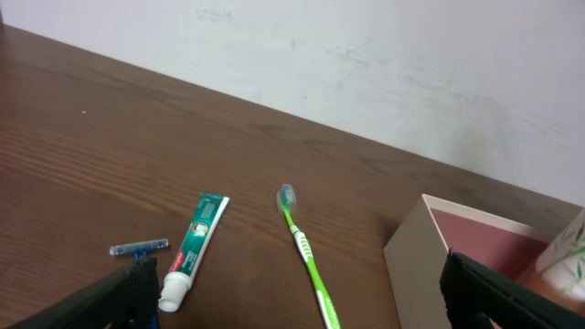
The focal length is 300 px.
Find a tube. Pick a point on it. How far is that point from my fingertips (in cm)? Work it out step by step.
Where the fingertips would meet: at (291, 270), depth ≈ 9.5 cm
Tube: at (212, 205), depth ≈ 32.5 cm
Forward = object depth − fingertip depth = 32.5 − 9.5 = 23.0 cm
Right of the fingertips ≈ -8.9 cm
Down from the fingertips ≈ 1.0 cm
Distance = √(forward² + right² + down²) = √(23.0² + (-8.9)² + 1.0²) = 24.7 cm
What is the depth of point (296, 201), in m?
0.39
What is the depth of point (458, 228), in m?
0.35
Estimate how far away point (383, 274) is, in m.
0.33
